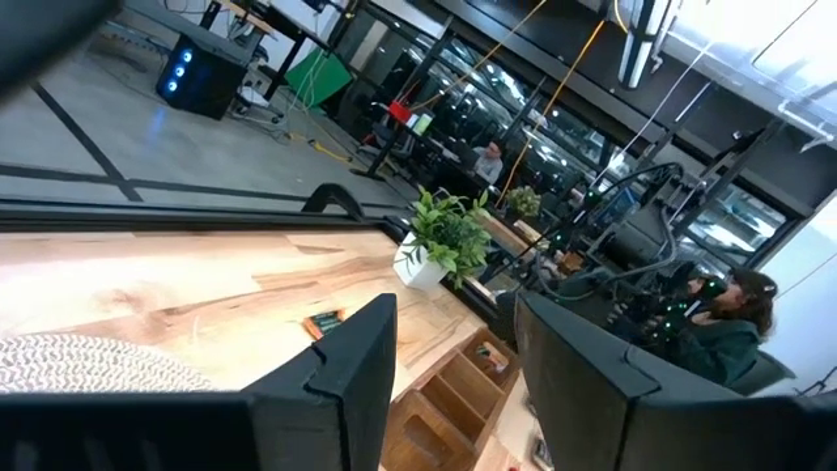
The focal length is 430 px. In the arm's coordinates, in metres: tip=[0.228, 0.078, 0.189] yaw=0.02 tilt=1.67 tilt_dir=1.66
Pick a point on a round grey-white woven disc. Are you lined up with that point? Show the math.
Round grey-white woven disc: at (50, 361)
Where the gripper would land, going straight down: below the image
Offset right in the image: about -0.129 m
Offset up in the image: about 0.108 m
Image right, in the arm's axes = (cos(yaw), sin(yaw)) = (cos(0.02), sin(0.02)) = (1.000, 0.020)
Image up, in the arm's axes = (-sin(yaw), cos(yaw)) = (-0.020, 1.000)
Move = offset right * image right + offset up * image up = -0.129 * (1.000, 0.020) + 0.108 * (-0.020, 1.000) = (-0.131, 0.105) m
Target = tip + move = (0.228, 0.078) + (-0.131, 0.105) = (0.097, 0.183) m
Distance to move = sqrt((-0.131)^2 + 0.105^2) = 0.168 m
Lined up (within 0.02 m)? 0.168 >= 0.02, so no
